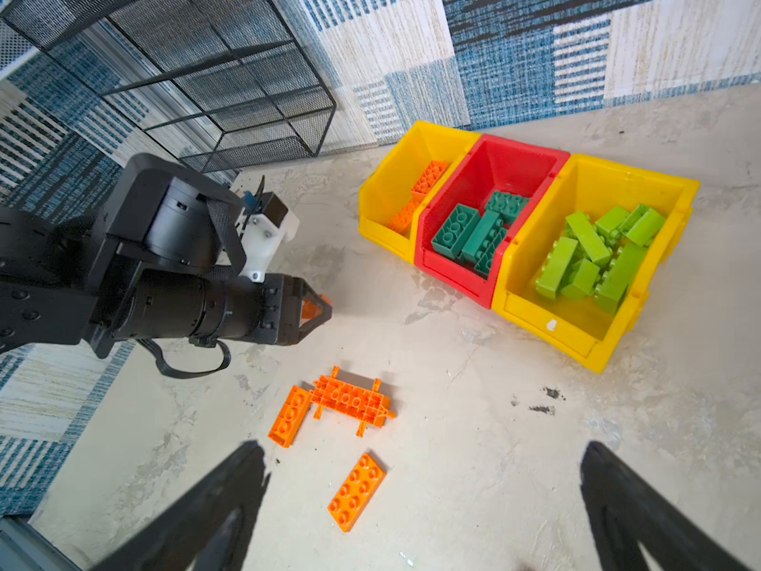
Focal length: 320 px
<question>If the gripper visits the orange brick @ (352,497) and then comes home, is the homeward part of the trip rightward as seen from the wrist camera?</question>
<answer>Yes.</answer>
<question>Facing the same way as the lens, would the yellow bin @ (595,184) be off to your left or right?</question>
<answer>Right.</answer>
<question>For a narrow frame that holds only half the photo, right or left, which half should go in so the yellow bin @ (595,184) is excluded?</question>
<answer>Left.</answer>
